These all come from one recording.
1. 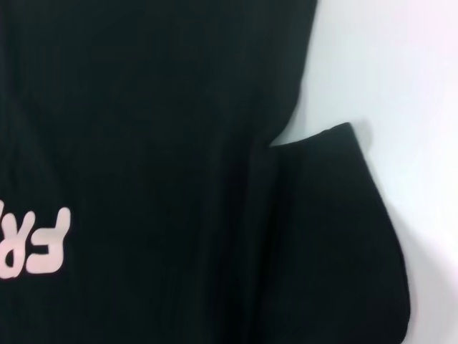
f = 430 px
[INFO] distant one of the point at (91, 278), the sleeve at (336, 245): The point at (91, 278).
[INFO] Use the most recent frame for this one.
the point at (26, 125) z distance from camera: 0.367 m.
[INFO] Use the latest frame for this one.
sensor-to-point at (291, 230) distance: 0.239 m.
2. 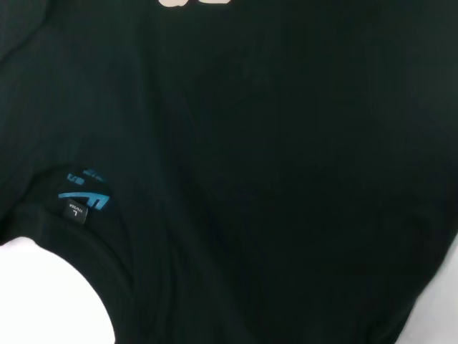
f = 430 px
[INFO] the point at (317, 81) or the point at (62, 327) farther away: The point at (62, 327).
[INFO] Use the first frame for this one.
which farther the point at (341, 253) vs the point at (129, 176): The point at (129, 176).
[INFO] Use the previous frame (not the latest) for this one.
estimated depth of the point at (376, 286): 0.213 m.
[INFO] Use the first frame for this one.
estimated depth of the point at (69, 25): 0.385 m.
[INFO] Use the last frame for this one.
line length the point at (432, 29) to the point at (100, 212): 0.222 m.
